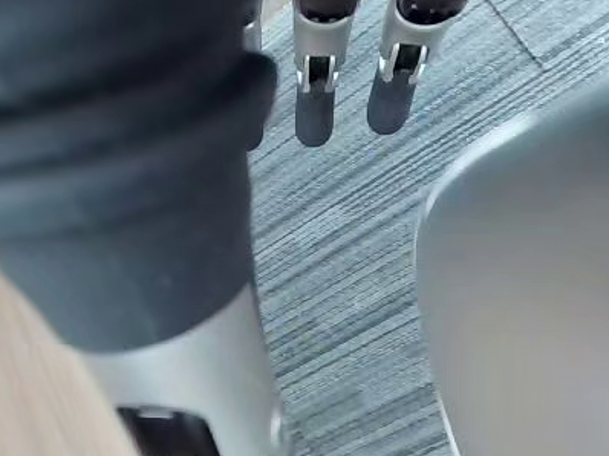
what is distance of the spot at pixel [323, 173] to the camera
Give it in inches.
25 in
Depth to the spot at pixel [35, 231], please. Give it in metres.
0.04 m
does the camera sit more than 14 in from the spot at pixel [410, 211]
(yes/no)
yes
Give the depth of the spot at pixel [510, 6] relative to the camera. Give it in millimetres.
600 mm
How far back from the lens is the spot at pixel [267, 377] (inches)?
3 in
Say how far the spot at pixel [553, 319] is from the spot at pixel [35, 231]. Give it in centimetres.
17 cm
